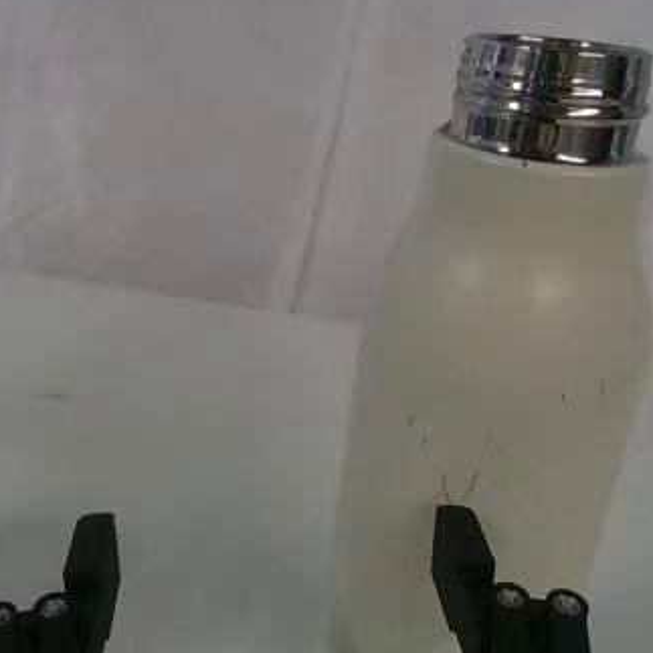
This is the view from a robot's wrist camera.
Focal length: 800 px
Measured along its longest side, the cup lid is about 3.7cm.
Relative to the camera, the cup lid sits at a depth of 15.3cm.
The width of the cup lid is 2.4cm.
